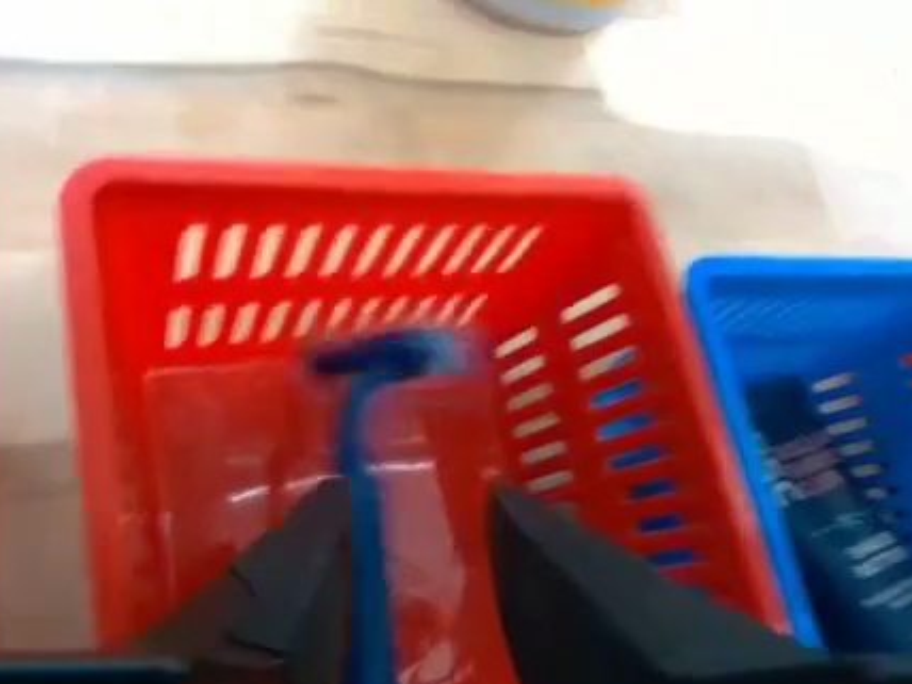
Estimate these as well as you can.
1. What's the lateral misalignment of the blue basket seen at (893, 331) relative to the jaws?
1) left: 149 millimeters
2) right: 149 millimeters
2
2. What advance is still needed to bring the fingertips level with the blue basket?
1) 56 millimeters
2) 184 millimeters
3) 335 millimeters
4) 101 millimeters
4
